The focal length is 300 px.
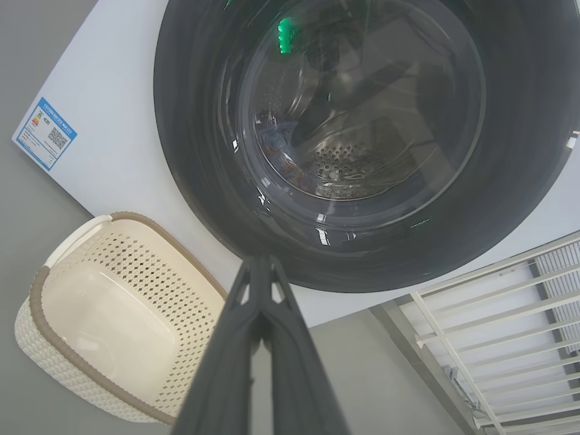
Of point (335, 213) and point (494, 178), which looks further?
point (335, 213)

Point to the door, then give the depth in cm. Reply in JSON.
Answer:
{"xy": [522, 182], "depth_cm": 36.0}

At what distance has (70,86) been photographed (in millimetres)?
386

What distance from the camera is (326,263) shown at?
459 mm

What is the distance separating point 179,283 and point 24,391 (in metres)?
0.253

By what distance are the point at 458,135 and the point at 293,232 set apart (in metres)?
0.247

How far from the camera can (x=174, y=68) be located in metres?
0.336

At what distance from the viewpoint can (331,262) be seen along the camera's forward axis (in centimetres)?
45.8

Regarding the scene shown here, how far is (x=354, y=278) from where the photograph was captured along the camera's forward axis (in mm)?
458

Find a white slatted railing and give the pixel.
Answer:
[516, 313]

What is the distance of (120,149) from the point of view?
0.427 m

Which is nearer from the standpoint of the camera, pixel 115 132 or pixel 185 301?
pixel 115 132

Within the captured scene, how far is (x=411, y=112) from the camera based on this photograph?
1.253 feet

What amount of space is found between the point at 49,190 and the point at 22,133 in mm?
99

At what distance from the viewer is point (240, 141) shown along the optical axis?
408 mm

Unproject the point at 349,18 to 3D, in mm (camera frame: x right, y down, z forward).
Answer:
(67, -223, 340)

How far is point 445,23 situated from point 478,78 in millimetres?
69

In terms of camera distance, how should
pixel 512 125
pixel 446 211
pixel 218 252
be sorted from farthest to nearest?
1. pixel 218 252
2. pixel 446 211
3. pixel 512 125

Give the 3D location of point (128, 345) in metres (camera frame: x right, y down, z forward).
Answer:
(-0.274, 0.218, 0.473)
